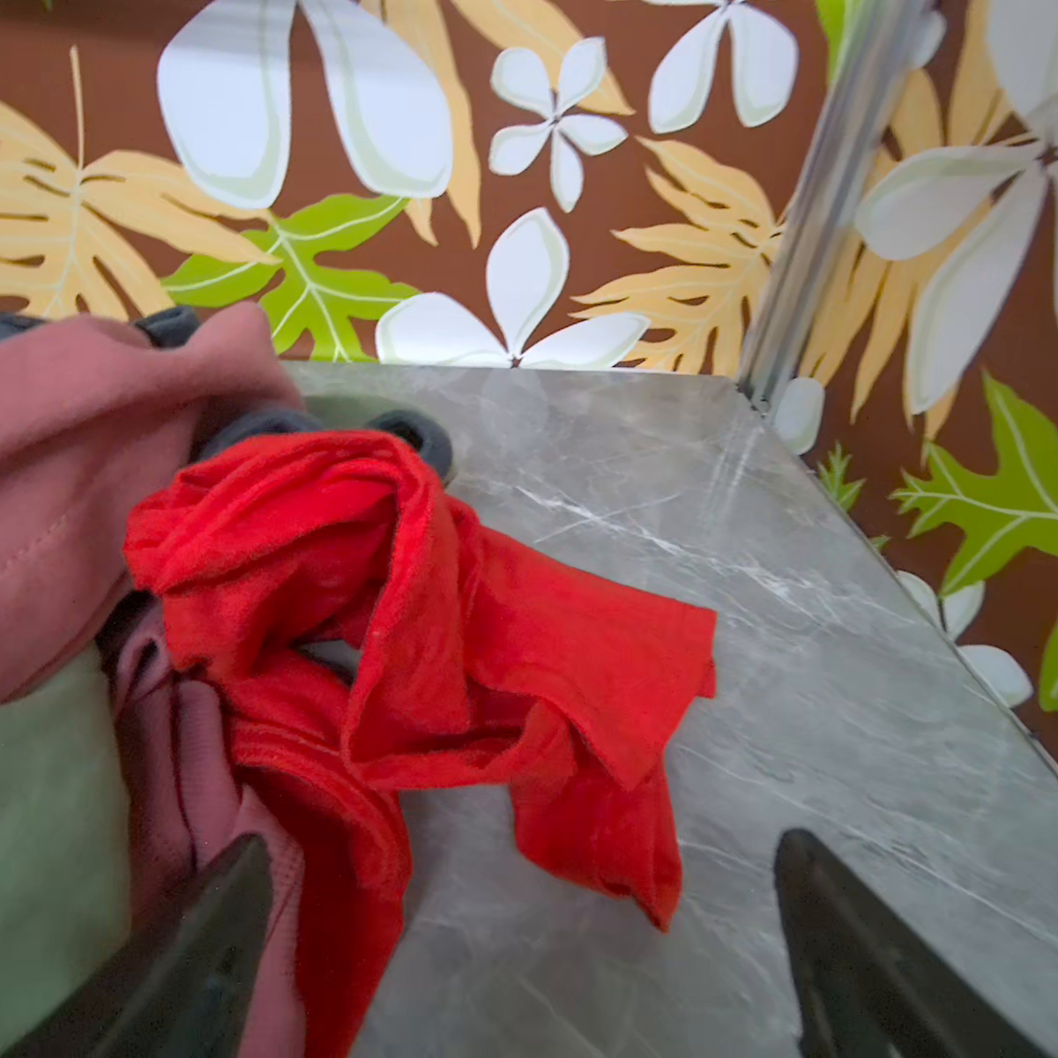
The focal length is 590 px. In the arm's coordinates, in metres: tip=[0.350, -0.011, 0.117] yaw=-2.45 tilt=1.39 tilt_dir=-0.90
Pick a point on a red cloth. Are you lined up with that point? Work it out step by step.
Red cloth: pixel (534, 674)
Going straight down, the gripper lands: below the image
Error right in the image ≈ 0.012 m
Error up in the image ≈ 0.080 m
Image right, in the arm's axes = (cos(yaw), sin(yaw)) = (cos(-2.45), sin(-2.45)) = (-0.770, -0.638)
Image up, in the arm's axes = (-sin(yaw), cos(yaw)) = (0.638, -0.770)
Move = error right * image right + error up * image up = 0.012 * (-0.770, -0.638) + 0.080 * (0.638, -0.770) = (0.042, -0.069) m
Target = tip + move = (0.350, -0.011) + (0.042, -0.069) = (0.392, -0.080) m
Length of the move = sqrt(0.042^2 + (-0.069)^2) = 0.081 m
Lined up (within 0.02 m)? 0.081 >= 0.02, so no
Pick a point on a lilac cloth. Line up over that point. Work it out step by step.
Lilac cloth: pixel (194, 813)
Going straight down, the gripper lands: below the image
Error right in the image ≈ -0.076 m
Error up in the image ≈ 0.035 m
Image right, in the arm's axes = (cos(yaw), sin(yaw)) = (cos(-2.45), sin(-2.45)) = (-0.770, -0.638)
Image up, in the arm's axes = (-sin(yaw), cos(yaw)) = (0.638, -0.770)
Move = error right * image right + error up * image up = -0.076 * (-0.770, -0.638) + 0.035 * (0.638, -0.770) = (0.081, 0.022) m
Target = tip + move = (0.350, -0.011) + (0.081, 0.022) = (0.431, 0.011) m
Length of the move = sqrt(0.081^2 + 0.022^2) = 0.084 m
Lined up before moving (within 0.02 m)? 0.084 >= 0.02, so no
